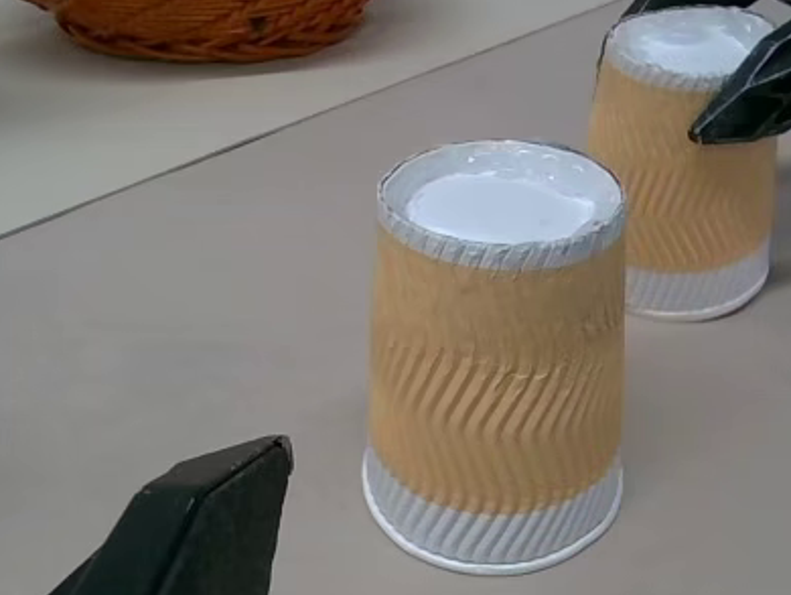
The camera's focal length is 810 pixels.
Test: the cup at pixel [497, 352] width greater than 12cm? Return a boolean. False
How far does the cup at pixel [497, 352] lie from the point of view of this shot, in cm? It's 17.3cm away.
